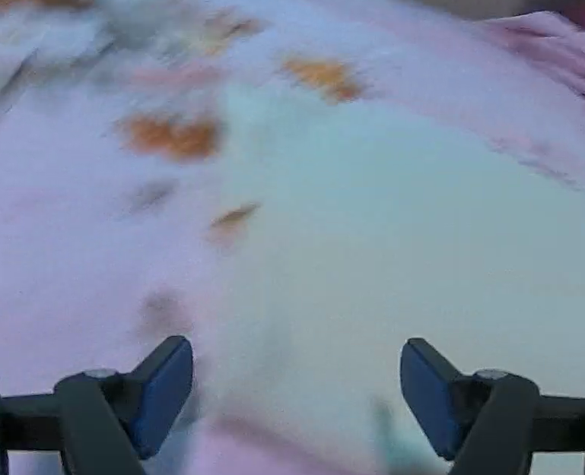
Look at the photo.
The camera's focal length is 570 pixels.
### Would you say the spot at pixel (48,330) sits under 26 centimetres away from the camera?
yes

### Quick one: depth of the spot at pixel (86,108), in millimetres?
294 millimetres

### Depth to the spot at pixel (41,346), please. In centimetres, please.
17.0 centimetres

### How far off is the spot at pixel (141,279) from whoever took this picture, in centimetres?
20.8 centimetres

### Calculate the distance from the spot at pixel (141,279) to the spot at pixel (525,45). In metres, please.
0.861 metres

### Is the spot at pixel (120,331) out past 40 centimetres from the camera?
no

